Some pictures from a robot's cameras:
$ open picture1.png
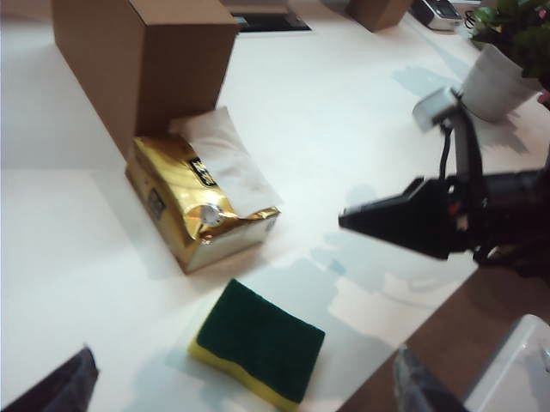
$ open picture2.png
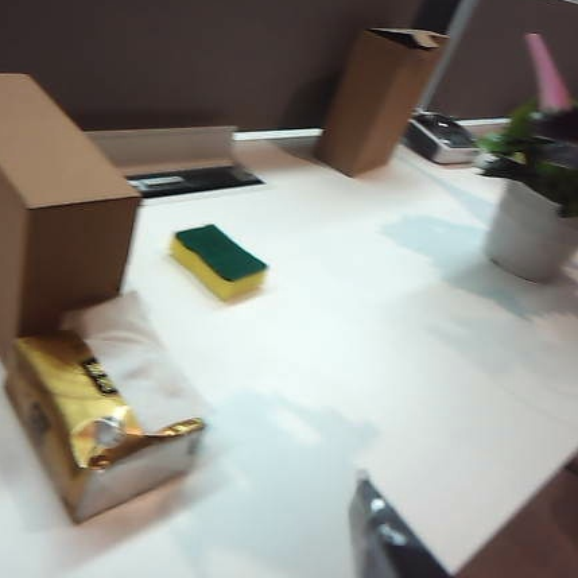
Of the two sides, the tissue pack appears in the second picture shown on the left.
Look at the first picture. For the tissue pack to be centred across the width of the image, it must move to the right.
